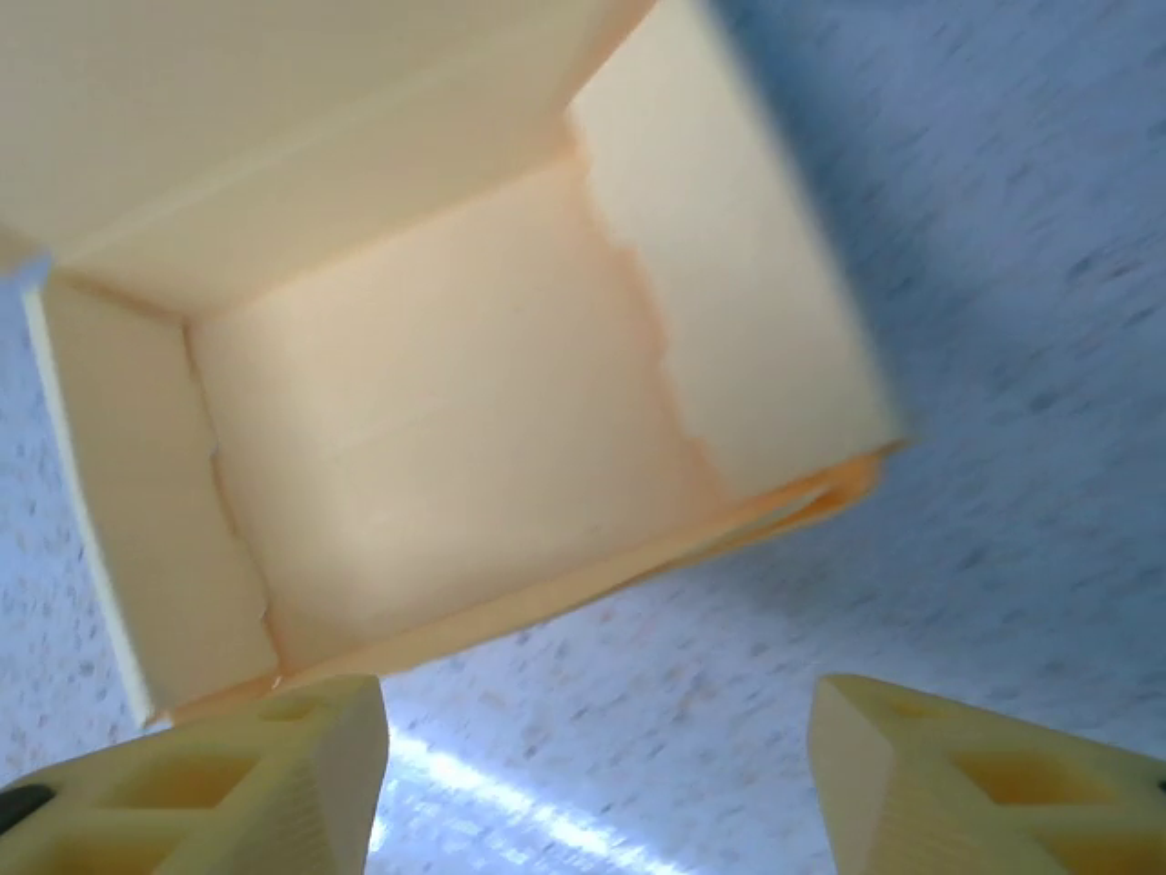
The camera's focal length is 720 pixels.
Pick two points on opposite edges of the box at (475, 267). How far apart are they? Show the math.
Physical span ≈ 15.8 cm
Edge pixels: (45, 381), (796, 183)
Apparent span = √((796 − 45)² + (381 − 183)²) = 777 px
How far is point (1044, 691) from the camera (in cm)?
15.2
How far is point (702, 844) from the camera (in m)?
0.16
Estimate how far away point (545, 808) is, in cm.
16.8
